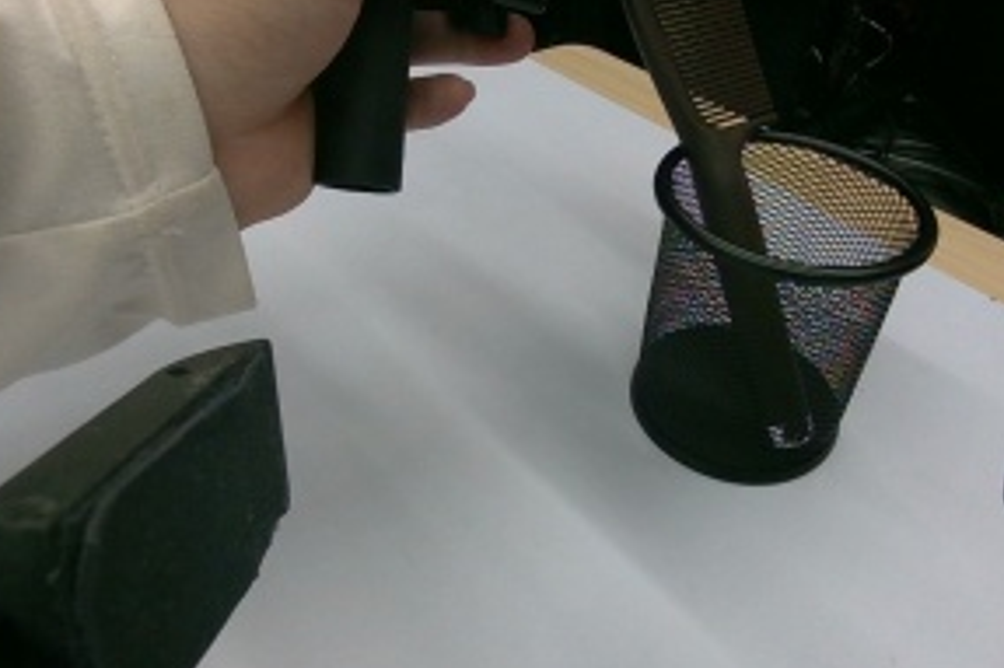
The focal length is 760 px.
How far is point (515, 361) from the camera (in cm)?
31.6
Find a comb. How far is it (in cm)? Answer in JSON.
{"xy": [711, 68], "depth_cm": 25.1}
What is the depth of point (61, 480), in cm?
5.8
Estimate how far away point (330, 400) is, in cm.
29.3
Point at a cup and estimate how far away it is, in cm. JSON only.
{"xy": [781, 323], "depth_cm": 22.9}
